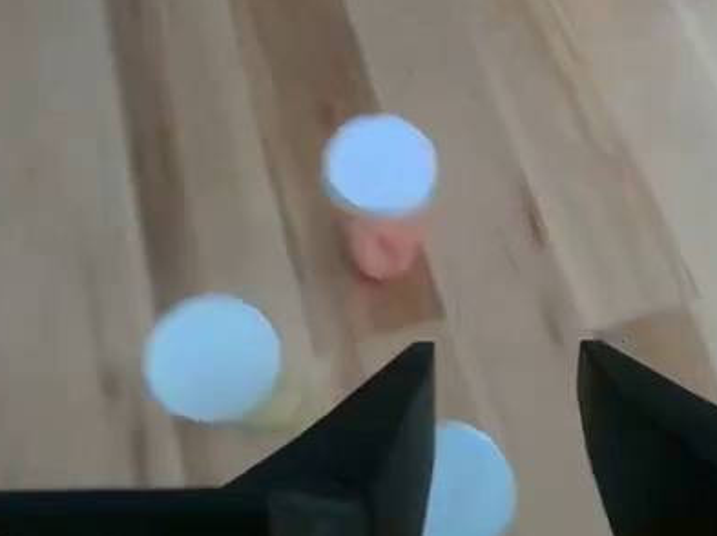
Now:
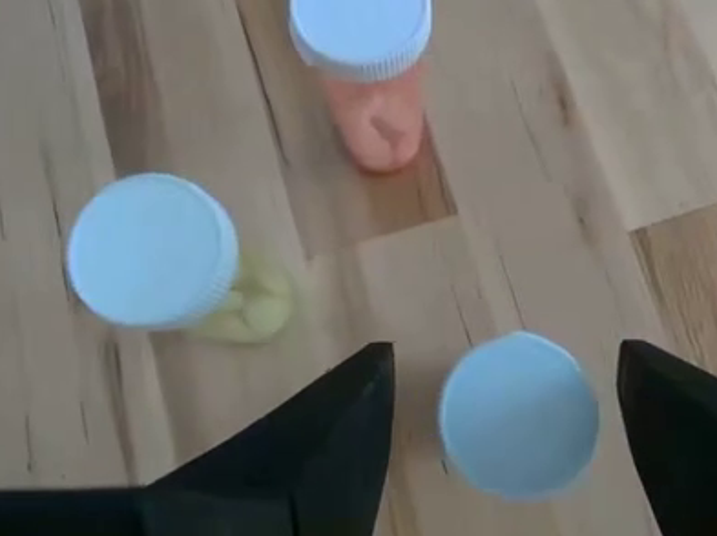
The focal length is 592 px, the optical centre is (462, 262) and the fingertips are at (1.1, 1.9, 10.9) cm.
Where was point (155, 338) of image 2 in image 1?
[180, 428]
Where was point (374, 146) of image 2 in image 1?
[378, 260]
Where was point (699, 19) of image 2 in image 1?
[645, 157]
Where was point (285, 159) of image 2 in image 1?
[300, 271]
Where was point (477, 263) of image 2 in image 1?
[460, 359]
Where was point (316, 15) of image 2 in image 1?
[348, 172]
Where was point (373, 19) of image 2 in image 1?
[391, 175]
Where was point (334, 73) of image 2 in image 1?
[359, 214]
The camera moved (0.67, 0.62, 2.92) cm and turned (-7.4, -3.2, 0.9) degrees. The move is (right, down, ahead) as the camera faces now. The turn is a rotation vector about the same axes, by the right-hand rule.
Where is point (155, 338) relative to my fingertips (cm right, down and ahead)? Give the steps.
In image 1: (180, 428)
Lens distortion: small
With the camera's turn undone = (180, 428) rotated by (7.4, 3.2, -0.9) degrees = (228, 349)
Disparity in x = 228 − 155 = 73 px
Pixels from centre = 228 − 462 = -234 px
Depth = (focal length × move right − pixels from centre × move ahead) / disparity = (592 × 0.67 − (-234) × 2.92) / 73 = (396.64 − (-683.28)) / 73 = 1079.92 / 73 = 14.8 cm
Right of the camera = (x − centre x) × depth / focal length = (155 − 462) × 14.8 / 592 = -7.7 cm
Down from the camera = (y − centre y) × depth / focal length = (338 − 262) × 14.8 / 592 = 1.9 cm
Offset = (right, down, depth) − fingertips = (-7.7, 1.9, 14.8) − (1.1, 1.9, 10.9) = (-8.8, 0.0, 3.9) cm
Between the fingers? no
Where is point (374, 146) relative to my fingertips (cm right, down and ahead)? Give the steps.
In image 1: (378, 260)
Lens distortion: small
With the camera's turn undone = (378, 260) rotated by (7.4, 3.2, -0.9) degrees = (410, 184)
Disparity in y = 184 − 146 = 38 px
Pixels from centre = 184 − 262 = -78 px
Depth = (focal length × move down − pixels from centre × move ahead) / disparity = (592 × 0.62 − (-78) × 2.92) / 38 = (367.04 − (-227.76)) / 38 = 594.8 / 38 = 15.7 cm
Right of the camera = (x − centre x) × depth / focal length = (374 − 462) × 15.7 / 592 = -2.3 cm
Down from the camera = (y − centre y) × depth / focal length = (146 − 262) × 15.7 / 592 = -3.1 cm
Offset = (right, down, depth) − fingertips = (-2.3, -3.1, 15.7) − (1.1, 1.9, 10.9) = (-3.4, -5.0, 4.8) cm
Between the fingers? no
